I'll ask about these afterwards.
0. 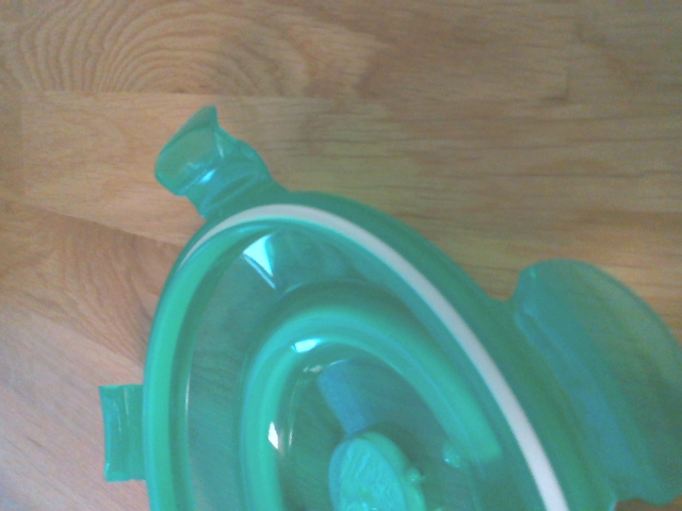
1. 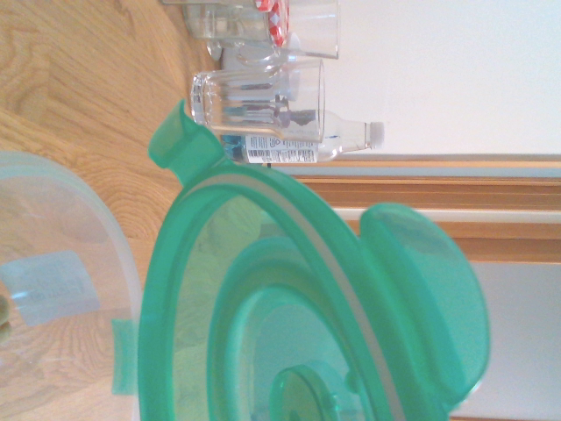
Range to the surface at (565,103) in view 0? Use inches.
about 5.1 inches
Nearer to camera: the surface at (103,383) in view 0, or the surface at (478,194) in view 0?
the surface at (478,194) in view 0
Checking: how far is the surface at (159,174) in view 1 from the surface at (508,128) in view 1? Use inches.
about 35.6 inches
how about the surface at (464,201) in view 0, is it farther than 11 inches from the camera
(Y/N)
N
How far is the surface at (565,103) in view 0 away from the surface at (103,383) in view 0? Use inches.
about 8.4 inches
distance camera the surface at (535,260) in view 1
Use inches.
about 99.8 inches
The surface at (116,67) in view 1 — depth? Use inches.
about 15.8 inches
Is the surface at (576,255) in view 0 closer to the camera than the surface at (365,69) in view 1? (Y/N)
Y
